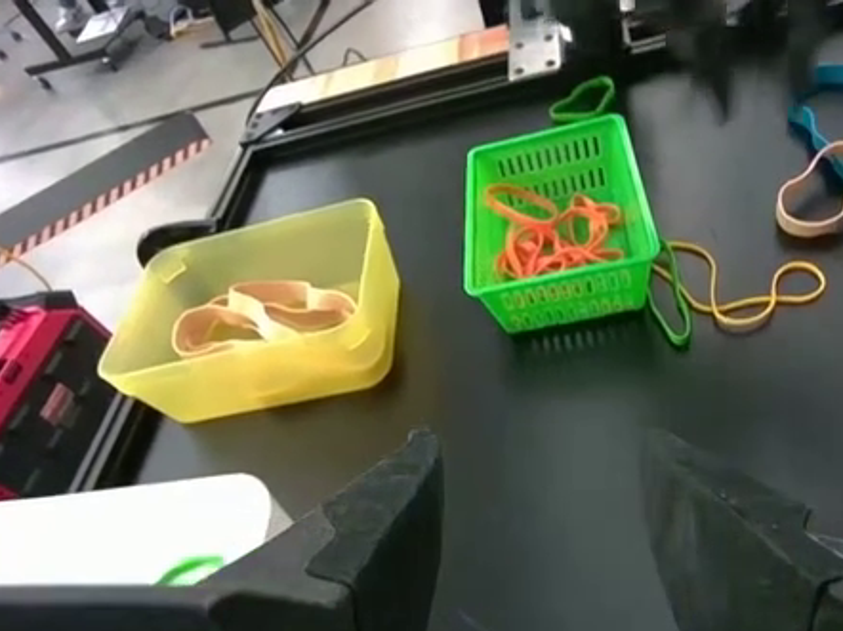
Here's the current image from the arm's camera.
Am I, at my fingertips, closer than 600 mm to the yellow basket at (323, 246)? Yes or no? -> yes
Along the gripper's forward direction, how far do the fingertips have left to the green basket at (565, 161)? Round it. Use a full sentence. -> To be level with the green basket at (565, 161), the gripper must still advance 38 cm.
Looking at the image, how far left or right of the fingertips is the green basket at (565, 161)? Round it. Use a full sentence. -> The lateral offset of the green basket at (565, 161) from the gripper fingertips is 5 cm right.
